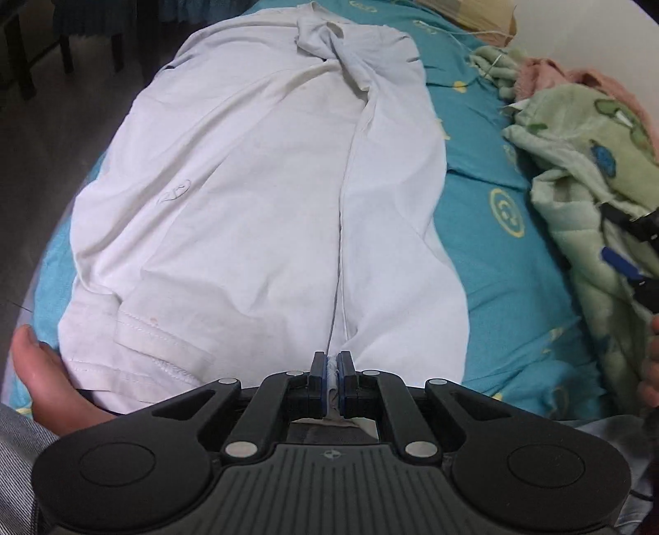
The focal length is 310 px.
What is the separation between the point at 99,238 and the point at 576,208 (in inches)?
21.06

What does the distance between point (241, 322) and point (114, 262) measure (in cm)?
10.7

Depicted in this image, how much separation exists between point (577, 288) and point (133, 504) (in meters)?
0.506

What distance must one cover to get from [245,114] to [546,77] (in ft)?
2.200

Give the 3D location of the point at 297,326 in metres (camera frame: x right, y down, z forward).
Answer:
(-0.022, 0.024, 0.189)

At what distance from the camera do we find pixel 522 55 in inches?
21.19

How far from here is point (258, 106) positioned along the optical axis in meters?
0.254

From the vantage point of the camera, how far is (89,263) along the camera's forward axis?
171 millimetres

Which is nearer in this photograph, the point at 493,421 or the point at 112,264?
the point at 493,421

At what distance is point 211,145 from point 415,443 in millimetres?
254

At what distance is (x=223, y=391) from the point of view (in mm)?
87

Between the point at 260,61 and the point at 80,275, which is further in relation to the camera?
the point at 260,61

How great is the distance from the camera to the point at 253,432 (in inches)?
2.60

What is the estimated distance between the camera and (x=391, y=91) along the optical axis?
31.7 cm

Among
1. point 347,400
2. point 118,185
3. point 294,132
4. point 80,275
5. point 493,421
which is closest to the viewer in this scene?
point 493,421

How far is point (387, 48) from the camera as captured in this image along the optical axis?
364 mm

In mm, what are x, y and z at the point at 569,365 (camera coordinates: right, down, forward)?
(287, 96, 283)

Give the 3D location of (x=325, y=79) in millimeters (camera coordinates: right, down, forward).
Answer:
(-8, -244, 302)

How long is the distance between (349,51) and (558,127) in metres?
0.390

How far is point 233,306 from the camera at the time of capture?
180 millimetres

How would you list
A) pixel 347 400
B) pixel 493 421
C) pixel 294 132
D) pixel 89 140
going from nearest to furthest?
pixel 493 421 < pixel 347 400 < pixel 294 132 < pixel 89 140

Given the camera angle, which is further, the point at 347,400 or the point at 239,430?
the point at 347,400

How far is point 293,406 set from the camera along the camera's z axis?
3.83 inches
